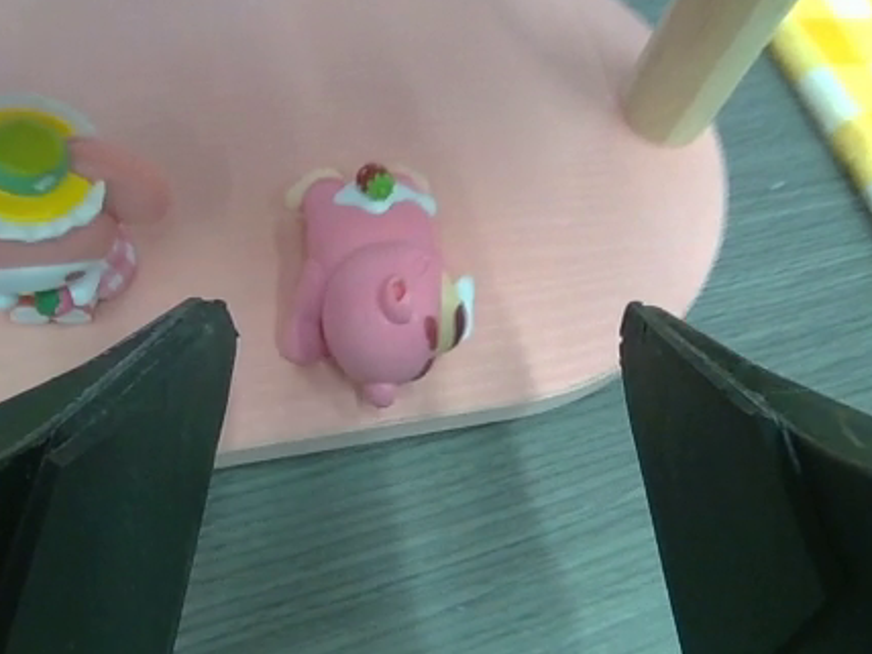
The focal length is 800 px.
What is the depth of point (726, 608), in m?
0.099
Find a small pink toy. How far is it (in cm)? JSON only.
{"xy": [19, 204], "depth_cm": 15.4}
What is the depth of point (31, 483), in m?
0.077
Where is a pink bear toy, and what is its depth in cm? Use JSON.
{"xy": [382, 308], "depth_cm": 17.8}
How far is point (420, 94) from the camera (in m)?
0.255
